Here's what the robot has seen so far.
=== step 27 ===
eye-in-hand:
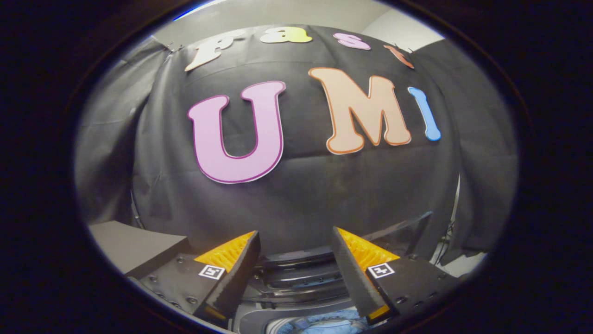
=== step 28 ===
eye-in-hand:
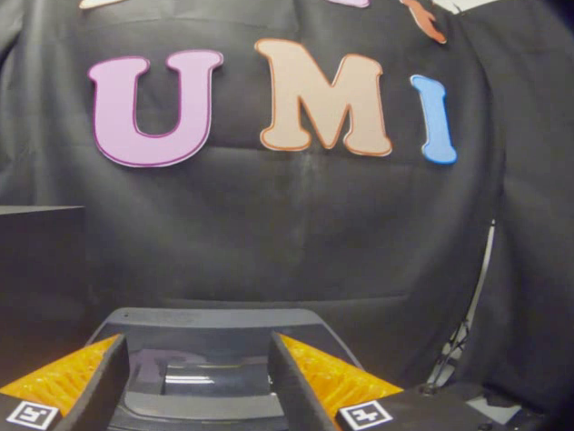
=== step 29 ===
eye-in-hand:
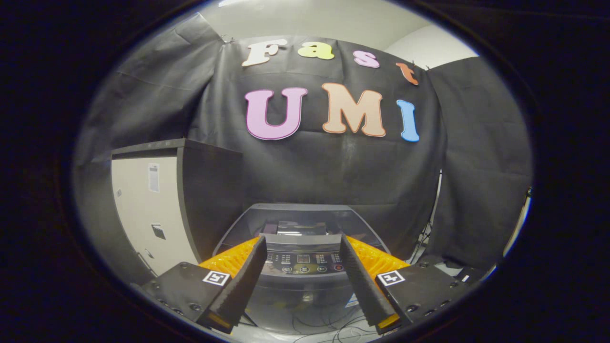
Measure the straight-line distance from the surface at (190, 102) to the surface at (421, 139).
125.9 cm
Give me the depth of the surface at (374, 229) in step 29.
70.4 cm
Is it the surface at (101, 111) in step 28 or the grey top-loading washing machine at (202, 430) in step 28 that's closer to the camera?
The grey top-loading washing machine at (202, 430) in step 28
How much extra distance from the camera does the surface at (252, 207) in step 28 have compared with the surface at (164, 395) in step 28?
33.8 cm
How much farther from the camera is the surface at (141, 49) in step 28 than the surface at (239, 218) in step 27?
13.4 cm
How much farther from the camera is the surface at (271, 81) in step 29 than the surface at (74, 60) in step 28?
14.1 cm
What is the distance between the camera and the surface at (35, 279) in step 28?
24.6 cm
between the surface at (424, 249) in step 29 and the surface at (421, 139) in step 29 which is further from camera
The surface at (424, 249) in step 29
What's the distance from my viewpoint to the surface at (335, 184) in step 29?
67.3 cm
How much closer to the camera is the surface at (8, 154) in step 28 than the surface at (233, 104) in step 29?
18.5 cm
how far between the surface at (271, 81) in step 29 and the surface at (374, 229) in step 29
99.6 cm
